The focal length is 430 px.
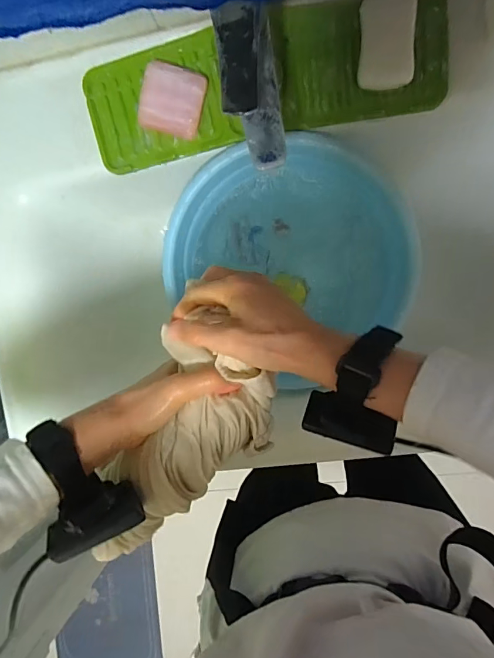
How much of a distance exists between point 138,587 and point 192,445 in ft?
4.327

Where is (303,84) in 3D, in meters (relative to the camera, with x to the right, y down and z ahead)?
(0.059, -0.255, 0.458)

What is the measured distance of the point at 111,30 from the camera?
1.563 ft

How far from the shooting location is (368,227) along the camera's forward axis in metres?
0.517

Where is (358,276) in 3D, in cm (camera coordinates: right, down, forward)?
(13.8, -6.4, 53.5)

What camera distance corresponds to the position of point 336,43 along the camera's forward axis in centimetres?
44.9

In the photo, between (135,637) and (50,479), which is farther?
(135,637)

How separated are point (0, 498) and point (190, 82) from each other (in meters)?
0.419

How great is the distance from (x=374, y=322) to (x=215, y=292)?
26.4 cm

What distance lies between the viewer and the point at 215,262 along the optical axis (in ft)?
1.881

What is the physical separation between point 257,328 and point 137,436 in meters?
0.130

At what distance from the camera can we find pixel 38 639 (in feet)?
1.968

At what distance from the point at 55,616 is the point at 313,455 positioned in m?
0.491

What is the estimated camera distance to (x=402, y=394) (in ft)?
0.894

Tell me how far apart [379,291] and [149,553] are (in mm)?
1253

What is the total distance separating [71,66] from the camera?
19.16 inches

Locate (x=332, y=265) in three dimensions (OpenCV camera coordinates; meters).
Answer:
(0.108, -0.080, 0.548)

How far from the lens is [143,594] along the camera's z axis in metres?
1.372

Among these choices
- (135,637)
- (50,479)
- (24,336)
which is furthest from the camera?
(135,637)

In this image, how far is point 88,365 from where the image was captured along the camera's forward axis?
0.579m

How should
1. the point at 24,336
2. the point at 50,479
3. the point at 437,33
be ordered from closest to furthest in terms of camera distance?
the point at 50,479 < the point at 437,33 < the point at 24,336

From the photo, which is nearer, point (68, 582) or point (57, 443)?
point (57, 443)

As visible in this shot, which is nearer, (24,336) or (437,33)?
(437,33)
